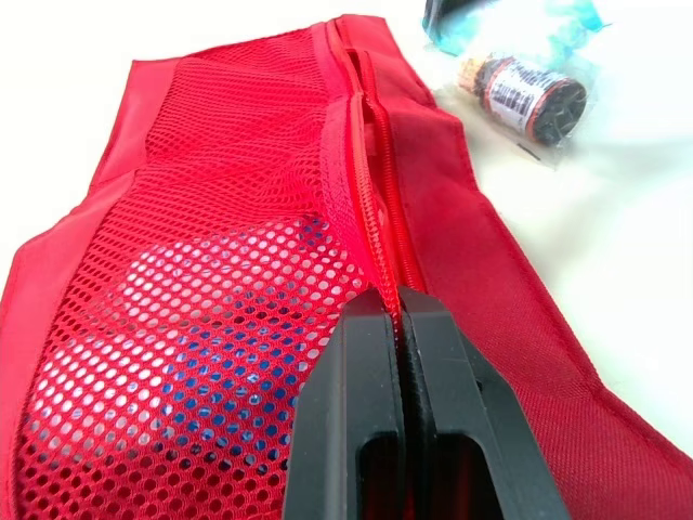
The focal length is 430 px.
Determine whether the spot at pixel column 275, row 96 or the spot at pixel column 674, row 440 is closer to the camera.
The spot at pixel column 674, row 440.
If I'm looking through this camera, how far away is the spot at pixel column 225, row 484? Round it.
Approx. 9 cm.
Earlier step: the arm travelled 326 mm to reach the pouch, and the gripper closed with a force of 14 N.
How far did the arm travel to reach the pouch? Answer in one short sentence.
The arm travelled 326 mm.
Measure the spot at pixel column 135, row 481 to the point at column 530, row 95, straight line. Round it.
Approx. 19 cm.
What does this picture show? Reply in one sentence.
A dark gripper holds the zipped edge of a red mesh pouch on a pale surface, with a small cylinder with a barcode label in clear plastic nearby.
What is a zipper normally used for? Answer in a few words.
Opening and closing fabric items
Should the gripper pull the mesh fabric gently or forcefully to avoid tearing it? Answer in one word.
Gently
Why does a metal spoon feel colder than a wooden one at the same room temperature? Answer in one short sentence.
Metal conducts heat away from your hand faster than wood does.
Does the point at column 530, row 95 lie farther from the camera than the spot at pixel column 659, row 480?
Yep.
